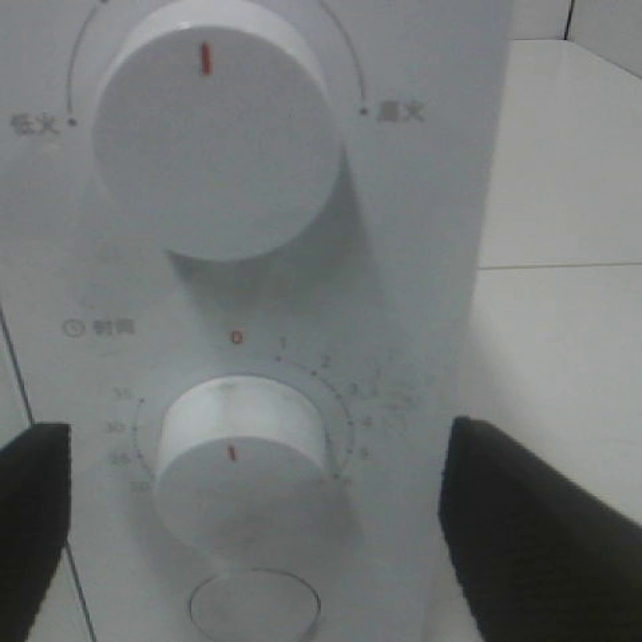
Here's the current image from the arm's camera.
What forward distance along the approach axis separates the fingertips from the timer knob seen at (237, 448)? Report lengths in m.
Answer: That'd be 0.008 m.
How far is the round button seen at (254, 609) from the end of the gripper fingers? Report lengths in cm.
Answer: 8.3 cm from the fingertips.
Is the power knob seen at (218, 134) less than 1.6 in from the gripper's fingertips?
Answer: No.
